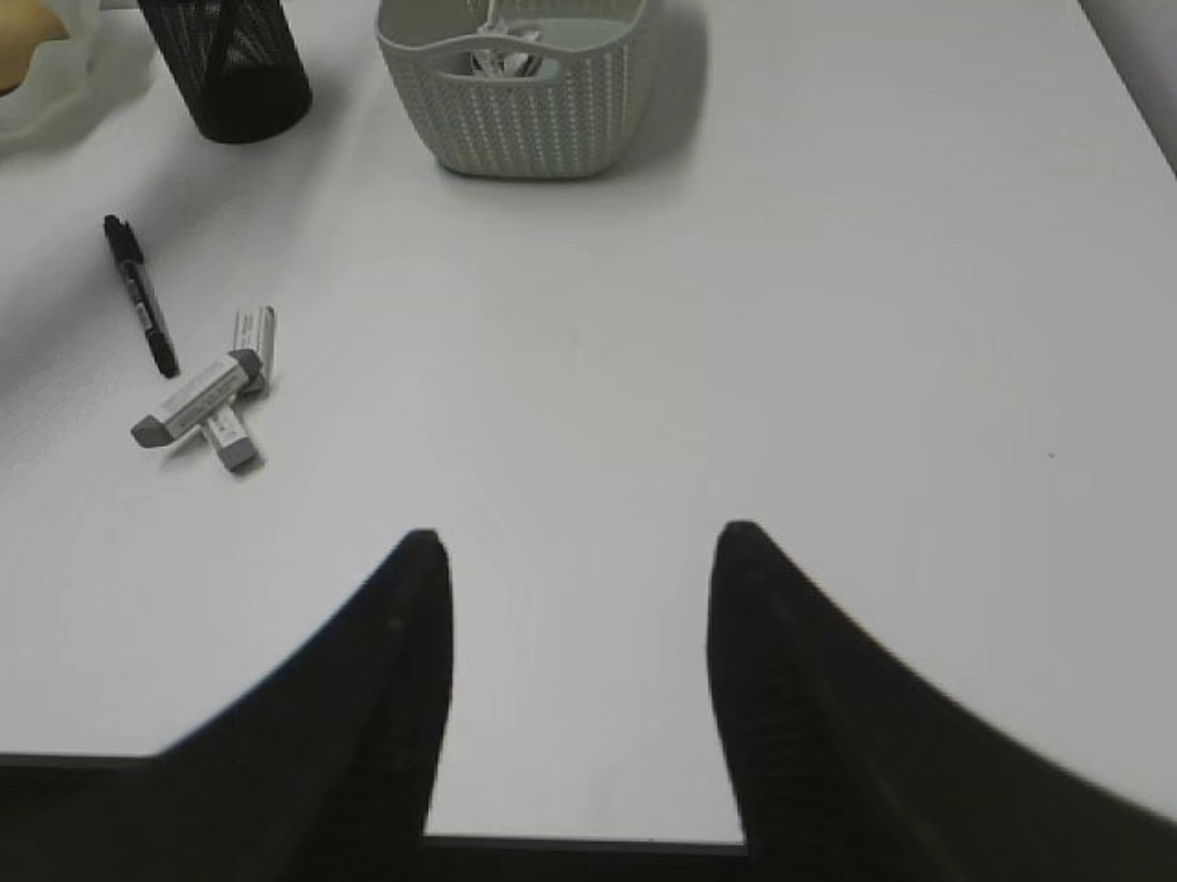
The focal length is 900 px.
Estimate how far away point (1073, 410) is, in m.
0.409
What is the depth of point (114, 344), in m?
0.481
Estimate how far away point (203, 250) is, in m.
0.522
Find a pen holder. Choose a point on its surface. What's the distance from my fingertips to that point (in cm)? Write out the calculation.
Where the fingertips would meet: at (583, 596), depth ~ 12.1 cm
Pen holder: at (230, 54), depth ~ 54.5 cm
Ahead = object depth - fingertip depth = 54.5 - 12.1 = 42.4 cm
Right of the fingertips ~ -21.5 cm
Down from the fingertips ~ -23.7 cm
Distance = sqrt(ahead**2 + right**2 + down**2) = sqrt(42.4**2 + (-21.5)**2 + (-23.7)**2) = 53.1 cm
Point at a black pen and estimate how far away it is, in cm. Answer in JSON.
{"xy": [124, 247], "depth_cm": 51.7}
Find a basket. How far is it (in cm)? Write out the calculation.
Pixel: (565, 120)
Opposite edges: (398, 89), (650, 89)
Size in pixels = 650 - 398 = 252 px
Actual size ~ 13.9 cm
Depth = focal length * actual size / size in pixels = 900 * 13.9 / 252 = 49.6 cm
